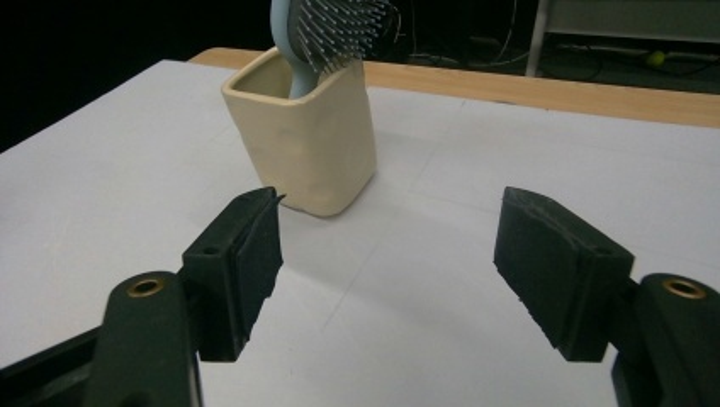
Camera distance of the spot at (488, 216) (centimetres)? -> Approx. 27.4cm.
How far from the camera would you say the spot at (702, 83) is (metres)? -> Approx. 1.480m.
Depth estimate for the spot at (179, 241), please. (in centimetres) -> Approx. 30.6cm.
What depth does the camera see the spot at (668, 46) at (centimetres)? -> Approx. 160.1cm.
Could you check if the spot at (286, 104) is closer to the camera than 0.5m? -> Yes.
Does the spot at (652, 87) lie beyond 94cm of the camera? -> Yes.
